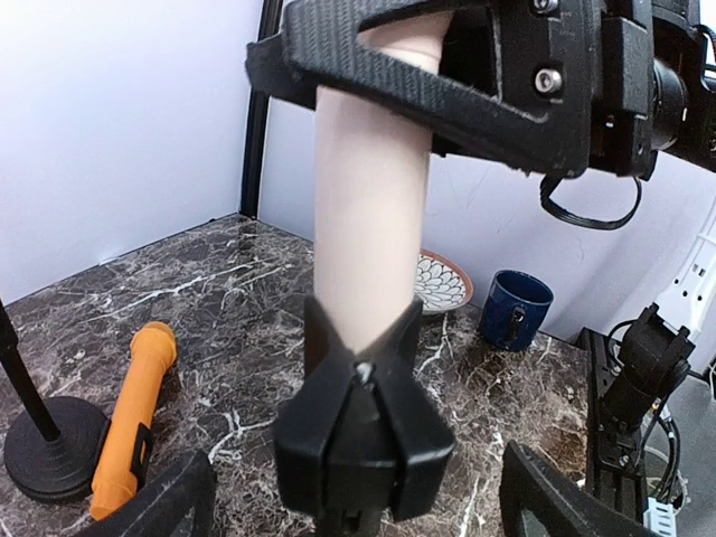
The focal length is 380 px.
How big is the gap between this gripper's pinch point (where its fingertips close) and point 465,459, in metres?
0.290

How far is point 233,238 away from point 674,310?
0.666 metres

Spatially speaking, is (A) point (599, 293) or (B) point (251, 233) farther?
(B) point (251, 233)

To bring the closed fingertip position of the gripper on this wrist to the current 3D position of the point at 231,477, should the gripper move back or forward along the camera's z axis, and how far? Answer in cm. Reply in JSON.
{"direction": "forward", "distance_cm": 18.5}

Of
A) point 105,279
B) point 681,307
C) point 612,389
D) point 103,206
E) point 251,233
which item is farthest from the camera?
point 251,233

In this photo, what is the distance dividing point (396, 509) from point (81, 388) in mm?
379

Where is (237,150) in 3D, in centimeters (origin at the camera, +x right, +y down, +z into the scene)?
(-23.3, -25.1, 75.6)

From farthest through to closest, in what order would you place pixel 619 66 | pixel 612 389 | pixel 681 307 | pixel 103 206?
pixel 103 206
pixel 612 389
pixel 681 307
pixel 619 66

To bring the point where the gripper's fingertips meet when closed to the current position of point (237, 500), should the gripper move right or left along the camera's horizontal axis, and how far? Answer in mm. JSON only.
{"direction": "left", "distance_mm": 91}

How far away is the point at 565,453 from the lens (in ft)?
1.107

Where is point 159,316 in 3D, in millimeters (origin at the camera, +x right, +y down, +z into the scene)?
(-239, 58, 442)

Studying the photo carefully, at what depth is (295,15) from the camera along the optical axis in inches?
2.60

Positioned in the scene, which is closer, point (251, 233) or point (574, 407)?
point (574, 407)

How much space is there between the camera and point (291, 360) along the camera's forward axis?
0.420m

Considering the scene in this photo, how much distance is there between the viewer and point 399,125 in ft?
0.301

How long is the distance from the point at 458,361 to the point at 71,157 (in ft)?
1.989

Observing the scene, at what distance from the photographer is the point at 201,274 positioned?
54.5 cm

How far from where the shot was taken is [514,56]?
0.081 metres

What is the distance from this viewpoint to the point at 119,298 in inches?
17.88

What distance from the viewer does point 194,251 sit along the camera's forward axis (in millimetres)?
603

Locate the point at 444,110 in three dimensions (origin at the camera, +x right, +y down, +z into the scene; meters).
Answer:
(0.021, -0.035, 0.078)

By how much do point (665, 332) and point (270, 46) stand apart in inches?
17.29

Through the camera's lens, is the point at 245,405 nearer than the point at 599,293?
Yes

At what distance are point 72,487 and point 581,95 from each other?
0.369m

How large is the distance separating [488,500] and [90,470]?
33.9cm

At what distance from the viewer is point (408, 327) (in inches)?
4.50

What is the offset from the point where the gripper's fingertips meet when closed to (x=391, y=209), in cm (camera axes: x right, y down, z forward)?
(0.9, -7.0, 0.8)
